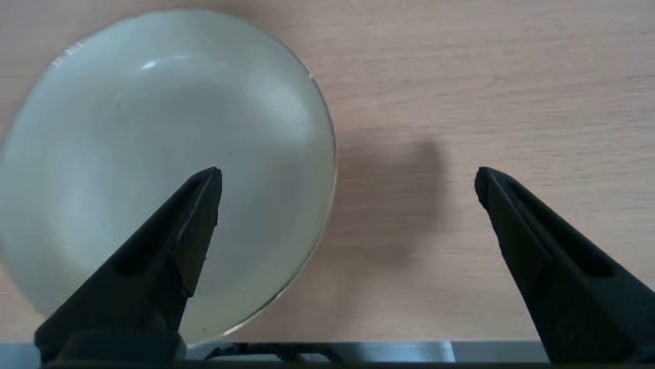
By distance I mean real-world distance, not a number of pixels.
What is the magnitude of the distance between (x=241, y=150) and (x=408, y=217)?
8.9cm

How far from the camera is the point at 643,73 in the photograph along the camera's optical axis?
0.16m

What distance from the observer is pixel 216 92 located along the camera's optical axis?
0.17 m

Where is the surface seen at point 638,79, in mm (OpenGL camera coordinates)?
(151, 51, -161)

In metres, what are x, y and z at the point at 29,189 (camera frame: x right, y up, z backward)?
(-0.137, -0.002, -0.153)

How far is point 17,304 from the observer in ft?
0.53

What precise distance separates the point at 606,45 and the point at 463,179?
0.330 ft

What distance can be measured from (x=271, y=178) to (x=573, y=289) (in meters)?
0.12

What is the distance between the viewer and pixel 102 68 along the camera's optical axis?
16.3 centimetres

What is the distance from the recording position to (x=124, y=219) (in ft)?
0.55

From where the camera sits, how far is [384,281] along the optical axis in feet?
0.50

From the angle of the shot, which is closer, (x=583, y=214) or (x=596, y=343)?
(x=596, y=343)

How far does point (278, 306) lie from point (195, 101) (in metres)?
0.11

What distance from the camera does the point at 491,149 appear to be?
0.16m

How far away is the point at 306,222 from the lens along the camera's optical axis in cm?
15.2

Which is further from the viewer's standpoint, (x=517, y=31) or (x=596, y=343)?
(x=517, y=31)

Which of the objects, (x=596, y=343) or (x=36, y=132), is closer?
(x=596, y=343)

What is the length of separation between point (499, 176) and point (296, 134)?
9.0 centimetres

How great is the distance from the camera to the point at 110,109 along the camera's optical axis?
0.17 meters

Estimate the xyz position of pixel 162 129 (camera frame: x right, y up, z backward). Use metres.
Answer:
(-0.084, 0.028, -0.171)

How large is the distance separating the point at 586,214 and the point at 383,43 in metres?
0.13
